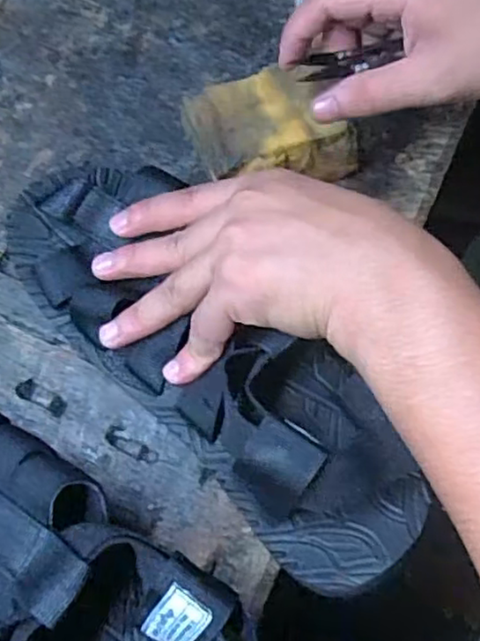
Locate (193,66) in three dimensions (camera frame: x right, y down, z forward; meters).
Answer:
(-0.033, -0.178, 0.444)

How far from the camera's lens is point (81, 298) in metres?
0.344

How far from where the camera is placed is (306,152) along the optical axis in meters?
0.383

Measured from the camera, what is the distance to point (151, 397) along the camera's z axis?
34.4 cm

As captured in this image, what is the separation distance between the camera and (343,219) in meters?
0.287

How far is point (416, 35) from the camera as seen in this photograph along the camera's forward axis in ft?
1.016

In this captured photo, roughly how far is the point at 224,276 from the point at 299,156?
0.420 feet

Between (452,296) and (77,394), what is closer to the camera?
(452,296)

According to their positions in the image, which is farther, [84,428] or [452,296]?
[84,428]

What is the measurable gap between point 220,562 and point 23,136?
28.9 cm

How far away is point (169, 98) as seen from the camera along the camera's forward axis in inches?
17.09

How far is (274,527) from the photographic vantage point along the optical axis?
1.069 feet

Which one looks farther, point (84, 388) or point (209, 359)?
point (84, 388)

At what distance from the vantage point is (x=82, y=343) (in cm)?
35.4

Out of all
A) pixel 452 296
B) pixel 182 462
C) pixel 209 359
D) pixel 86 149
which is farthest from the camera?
pixel 86 149

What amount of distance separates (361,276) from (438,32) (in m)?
0.130

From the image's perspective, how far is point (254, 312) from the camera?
11.62 inches

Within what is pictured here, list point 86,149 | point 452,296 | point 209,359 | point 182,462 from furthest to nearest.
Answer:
1. point 86,149
2. point 182,462
3. point 209,359
4. point 452,296

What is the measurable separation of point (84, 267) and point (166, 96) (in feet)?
0.505

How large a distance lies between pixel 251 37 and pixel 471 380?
12.23 inches

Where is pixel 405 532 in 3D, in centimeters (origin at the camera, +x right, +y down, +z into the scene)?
(7.6, 9.8, 31.6)

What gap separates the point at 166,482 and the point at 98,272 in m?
0.117

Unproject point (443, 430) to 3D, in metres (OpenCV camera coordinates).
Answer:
(0.075, 0.040, 0.251)
